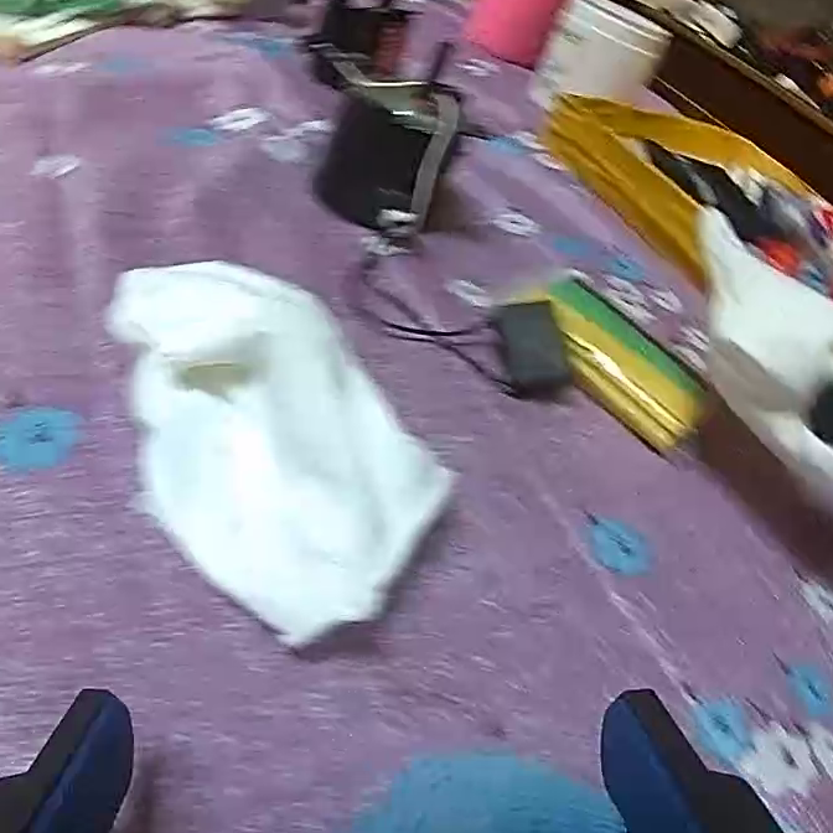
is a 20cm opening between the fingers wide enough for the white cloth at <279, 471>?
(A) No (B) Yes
B

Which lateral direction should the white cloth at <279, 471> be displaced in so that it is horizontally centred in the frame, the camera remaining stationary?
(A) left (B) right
B

